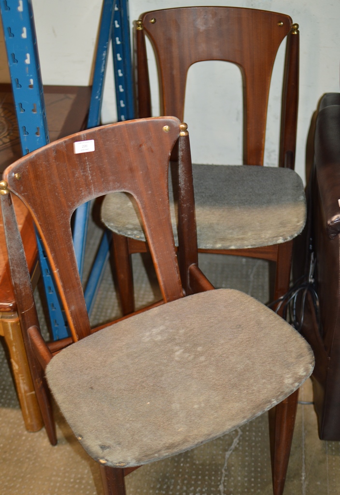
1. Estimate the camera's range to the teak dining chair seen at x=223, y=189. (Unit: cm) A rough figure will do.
203
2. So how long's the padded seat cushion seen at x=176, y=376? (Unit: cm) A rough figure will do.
50
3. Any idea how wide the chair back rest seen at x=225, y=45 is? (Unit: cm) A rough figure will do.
44
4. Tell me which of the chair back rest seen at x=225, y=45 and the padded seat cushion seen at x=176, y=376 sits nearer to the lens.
padded seat cushion
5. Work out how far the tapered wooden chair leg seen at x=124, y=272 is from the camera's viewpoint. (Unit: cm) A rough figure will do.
206
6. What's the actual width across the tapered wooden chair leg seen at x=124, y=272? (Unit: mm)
41
